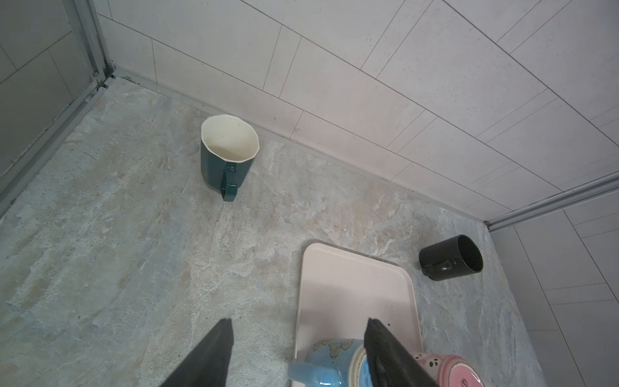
Seen from the camera, does reaching the dark teal mug at (229, 147) from its left put the hand between the pink mug at (448, 368) and the dark teal mug at (229, 147)?
no
Suppose a fan blew on the pink mug at (448, 368) from the side that faces the centre of the picture. Which way would it get pushed, right or left?
right
If the picture were mirrored top-to-bottom, would the pink mug at (448, 368) then sit nearer the top edge than the handle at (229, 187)?
yes
